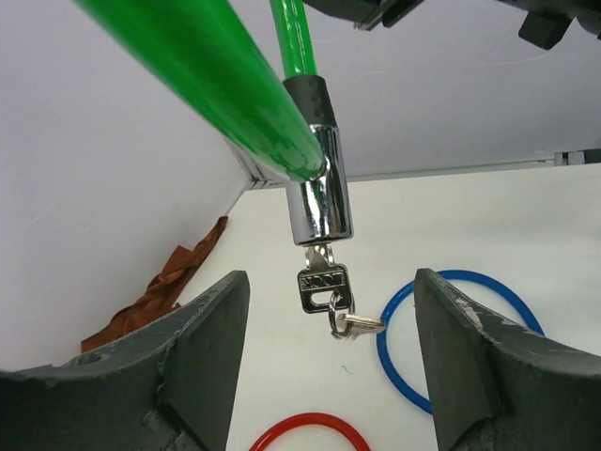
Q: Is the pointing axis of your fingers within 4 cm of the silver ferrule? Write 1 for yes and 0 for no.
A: 1
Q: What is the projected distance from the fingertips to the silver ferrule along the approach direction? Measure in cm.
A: 1.0 cm
